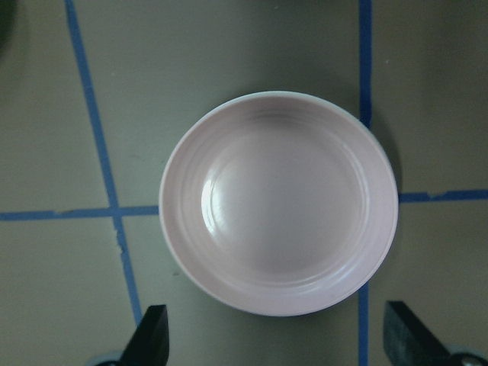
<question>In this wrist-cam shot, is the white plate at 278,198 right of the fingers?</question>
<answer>yep</answer>
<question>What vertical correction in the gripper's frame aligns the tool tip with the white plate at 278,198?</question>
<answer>0.025 meters up</answer>
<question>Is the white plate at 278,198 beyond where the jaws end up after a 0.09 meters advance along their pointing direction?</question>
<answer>yep</answer>
